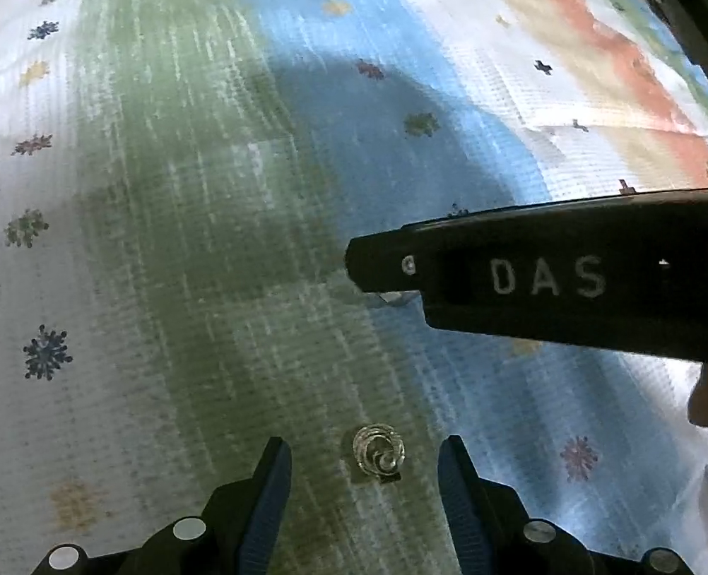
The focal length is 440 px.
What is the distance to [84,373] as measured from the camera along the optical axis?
13.5 cm

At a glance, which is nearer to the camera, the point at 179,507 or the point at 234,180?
the point at 179,507

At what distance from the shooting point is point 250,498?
0.087 metres

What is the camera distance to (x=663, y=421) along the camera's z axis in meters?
0.179

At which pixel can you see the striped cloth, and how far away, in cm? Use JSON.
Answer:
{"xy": [188, 174], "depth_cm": 17.6}

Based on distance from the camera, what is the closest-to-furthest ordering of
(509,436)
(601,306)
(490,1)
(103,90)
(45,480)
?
(601,306)
(45,480)
(509,436)
(103,90)
(490,1)

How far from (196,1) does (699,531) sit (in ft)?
1.444

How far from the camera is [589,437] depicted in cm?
16.8

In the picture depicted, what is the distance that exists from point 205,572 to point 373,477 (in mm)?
90

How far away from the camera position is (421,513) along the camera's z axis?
0.144m

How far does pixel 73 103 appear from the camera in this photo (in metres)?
0.181

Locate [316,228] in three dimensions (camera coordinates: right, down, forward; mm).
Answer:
(-15, -25, 180)

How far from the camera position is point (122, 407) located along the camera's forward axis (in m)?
0.134

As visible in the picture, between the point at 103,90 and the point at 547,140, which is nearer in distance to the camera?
the point at 103,90

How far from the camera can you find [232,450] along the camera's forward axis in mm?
138

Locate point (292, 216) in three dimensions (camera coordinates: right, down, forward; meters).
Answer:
(-0.026, -0.030, 0.180)

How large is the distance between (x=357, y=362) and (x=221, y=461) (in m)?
0.062

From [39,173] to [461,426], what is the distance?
220 mm
